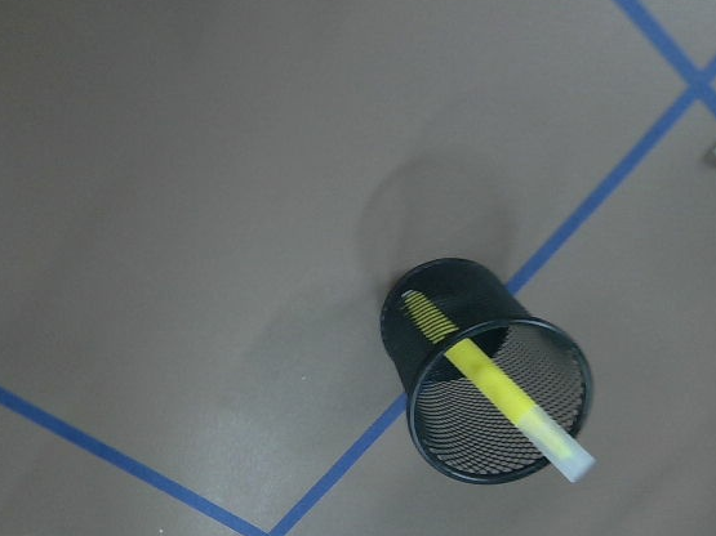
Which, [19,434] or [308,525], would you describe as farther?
[308,525]

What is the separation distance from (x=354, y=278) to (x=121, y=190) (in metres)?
0.134

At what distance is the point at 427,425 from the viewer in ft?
1.024

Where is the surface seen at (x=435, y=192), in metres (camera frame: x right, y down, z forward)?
(0.043, -0.042, 0.336)

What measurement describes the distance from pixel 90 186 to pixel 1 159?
43mm

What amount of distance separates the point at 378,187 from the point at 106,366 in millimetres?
186

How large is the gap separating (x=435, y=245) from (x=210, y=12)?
0.557 ft

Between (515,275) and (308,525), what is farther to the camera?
(308,525)

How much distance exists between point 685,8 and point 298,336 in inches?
11.00

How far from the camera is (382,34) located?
30.5 centimetres

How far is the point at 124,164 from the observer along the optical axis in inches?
12.23

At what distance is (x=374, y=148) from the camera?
12.75 inches

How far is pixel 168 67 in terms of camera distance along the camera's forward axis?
29.9 cm

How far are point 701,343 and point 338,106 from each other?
0.924ft

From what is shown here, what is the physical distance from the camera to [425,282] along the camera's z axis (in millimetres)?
341

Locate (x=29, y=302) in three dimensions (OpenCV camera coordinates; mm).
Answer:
(-179, 19, 327)

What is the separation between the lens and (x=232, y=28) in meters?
0.297

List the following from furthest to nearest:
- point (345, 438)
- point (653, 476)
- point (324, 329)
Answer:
point (653, 476), point (345, 438), point (324, 329)

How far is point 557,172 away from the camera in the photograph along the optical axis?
340 mm

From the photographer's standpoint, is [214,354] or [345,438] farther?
[345,438]

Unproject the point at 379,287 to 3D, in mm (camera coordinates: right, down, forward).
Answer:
(13, 12, 350)

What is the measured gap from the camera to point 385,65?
0.310 meters

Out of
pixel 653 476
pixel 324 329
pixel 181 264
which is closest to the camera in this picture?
pixel 181 264
